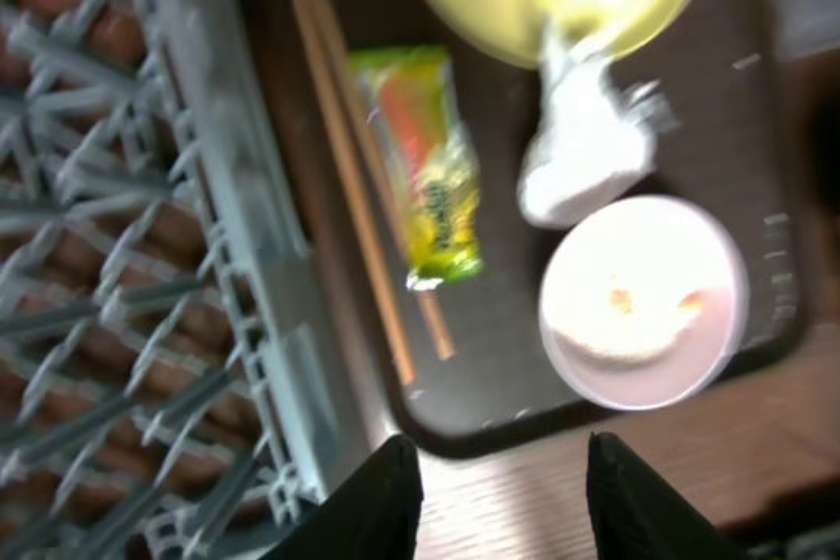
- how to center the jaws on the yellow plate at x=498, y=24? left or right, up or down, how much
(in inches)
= right by 0.0, then up by 3.1
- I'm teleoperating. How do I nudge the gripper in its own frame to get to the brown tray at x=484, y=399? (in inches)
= left by 0.3, then down by 5.3, then forward by 7.1
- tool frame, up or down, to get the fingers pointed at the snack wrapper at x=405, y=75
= up
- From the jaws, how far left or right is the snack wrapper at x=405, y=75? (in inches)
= left by 2.1
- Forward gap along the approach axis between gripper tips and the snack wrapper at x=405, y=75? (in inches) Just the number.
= 9.5
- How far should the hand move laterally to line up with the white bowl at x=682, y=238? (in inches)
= right by 4.4
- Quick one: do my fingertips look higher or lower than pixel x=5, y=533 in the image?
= higher
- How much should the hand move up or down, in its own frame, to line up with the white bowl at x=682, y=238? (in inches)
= down by 1.5
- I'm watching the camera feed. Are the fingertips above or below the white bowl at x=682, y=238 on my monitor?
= below
